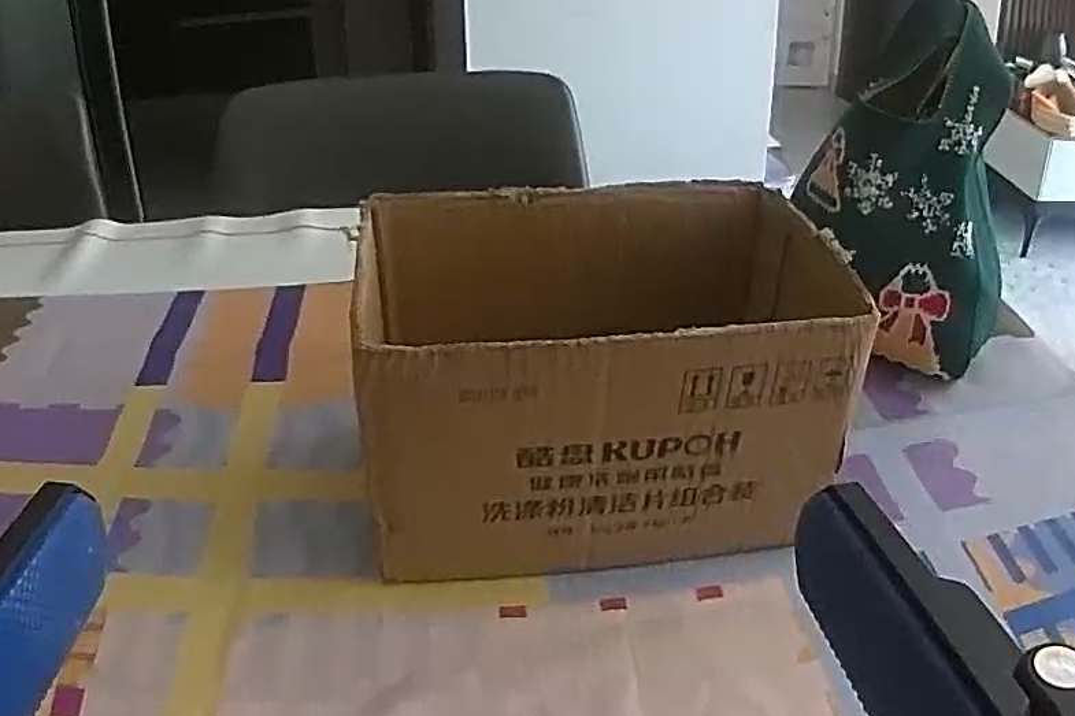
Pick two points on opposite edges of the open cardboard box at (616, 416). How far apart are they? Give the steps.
Actual size ≈ 20.3 cm
Edge pixels: (606, 187), (623, 567)
Size in pixels = √((623 − 606)² + (567 − 187)²) = 380 px
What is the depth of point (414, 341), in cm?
49.8
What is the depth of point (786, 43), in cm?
344.9
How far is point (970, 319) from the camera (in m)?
0.48
